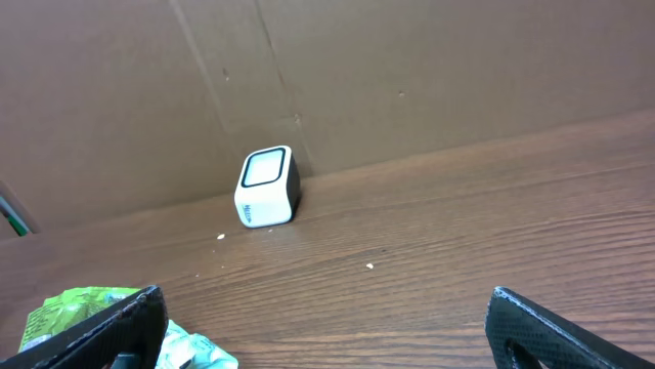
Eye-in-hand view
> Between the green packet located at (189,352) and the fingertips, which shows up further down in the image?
The green packet located at (189,352)
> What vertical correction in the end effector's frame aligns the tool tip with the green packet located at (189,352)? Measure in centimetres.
Down by 17.4 centimetres
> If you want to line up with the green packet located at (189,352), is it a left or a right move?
Left
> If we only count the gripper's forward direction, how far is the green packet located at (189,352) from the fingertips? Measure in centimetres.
Roughly 12.1 centimetres
